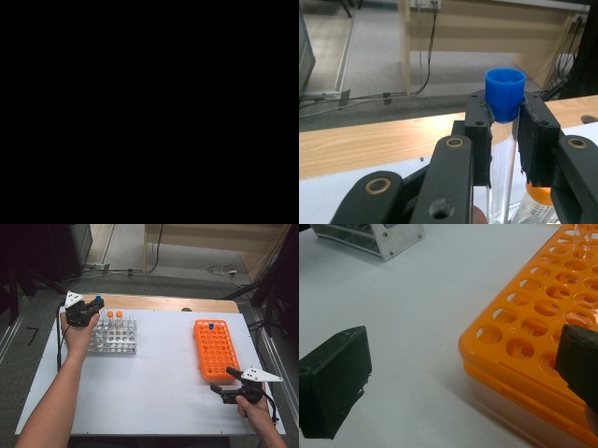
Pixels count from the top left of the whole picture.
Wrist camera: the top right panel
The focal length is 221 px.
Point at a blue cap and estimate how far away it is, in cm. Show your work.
Position in the image: (505, 92)
Endpoints: (486, 95), (523, 95)
Span in pixels = 523 - 486 = 37 px
True span ≈ 1.7 cm
Depth = focal length · true span / span in pixels = 221 · 1.7 / 37 = 10.2 cm
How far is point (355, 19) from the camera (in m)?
2.741
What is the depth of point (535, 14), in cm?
153.5
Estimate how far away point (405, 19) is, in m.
1.307
